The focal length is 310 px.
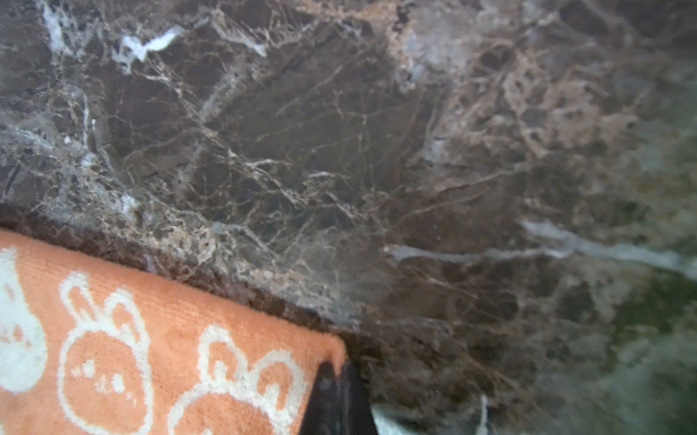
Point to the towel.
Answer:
[91, 357]

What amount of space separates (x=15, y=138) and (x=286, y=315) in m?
0.143

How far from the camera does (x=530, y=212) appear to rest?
84mm

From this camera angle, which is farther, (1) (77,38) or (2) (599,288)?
(1) (77,38)

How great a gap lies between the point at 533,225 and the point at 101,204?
0.501ft

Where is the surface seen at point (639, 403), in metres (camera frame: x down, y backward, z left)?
(0.044, -0.082, -0.074)

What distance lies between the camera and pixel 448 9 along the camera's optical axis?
0.083 meters

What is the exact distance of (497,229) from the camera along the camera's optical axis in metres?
0.086

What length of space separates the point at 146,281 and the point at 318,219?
0.071m

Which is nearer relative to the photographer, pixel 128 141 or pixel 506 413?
pixel 506 413

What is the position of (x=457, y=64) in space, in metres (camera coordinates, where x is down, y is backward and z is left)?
(-0.040, -0.084, -0.030)

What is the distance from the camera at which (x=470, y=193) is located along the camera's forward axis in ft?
0.284

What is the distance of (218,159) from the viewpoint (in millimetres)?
104

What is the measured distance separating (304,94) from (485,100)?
0.053 meters

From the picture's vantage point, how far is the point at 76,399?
0.415ft

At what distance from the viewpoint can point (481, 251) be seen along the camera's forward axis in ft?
0.287

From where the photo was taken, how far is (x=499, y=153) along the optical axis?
84 mm
